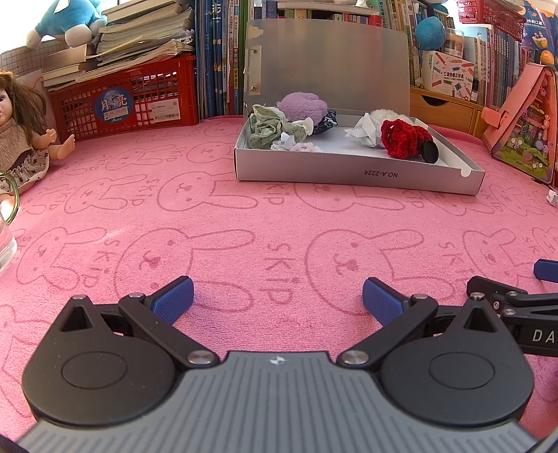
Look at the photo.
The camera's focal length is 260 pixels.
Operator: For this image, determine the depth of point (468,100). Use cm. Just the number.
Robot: 44
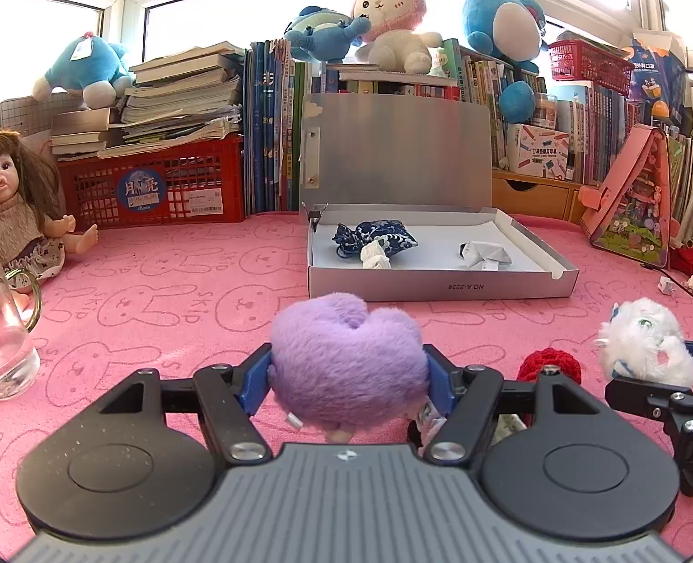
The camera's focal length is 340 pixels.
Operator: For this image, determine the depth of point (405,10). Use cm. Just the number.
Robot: 47
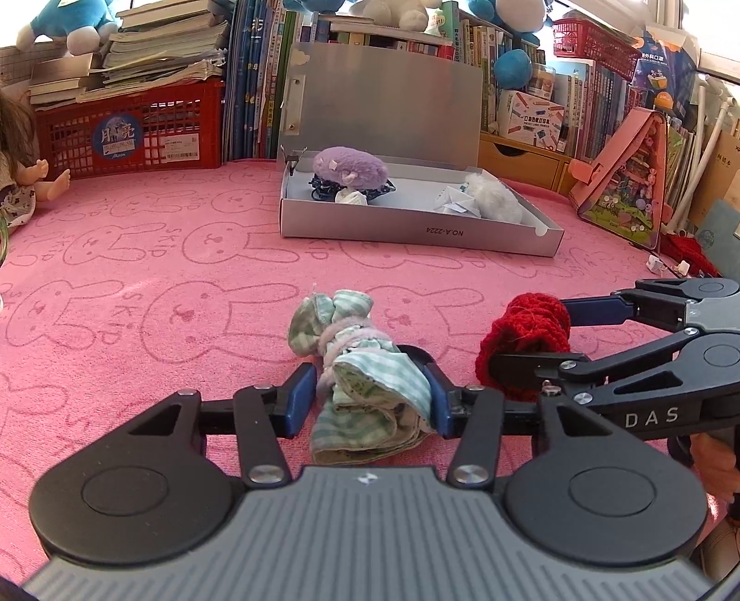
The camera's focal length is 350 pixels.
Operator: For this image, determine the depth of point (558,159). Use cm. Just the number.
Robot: 57
